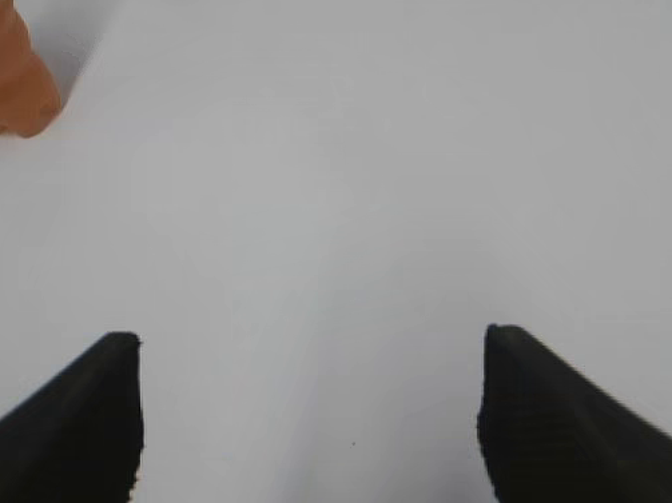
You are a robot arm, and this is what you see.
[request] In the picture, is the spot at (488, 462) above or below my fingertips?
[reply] below
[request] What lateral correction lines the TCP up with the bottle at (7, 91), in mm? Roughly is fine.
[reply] 194 to the left
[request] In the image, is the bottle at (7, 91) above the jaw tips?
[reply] yes
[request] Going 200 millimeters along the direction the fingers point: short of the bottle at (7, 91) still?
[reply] yes
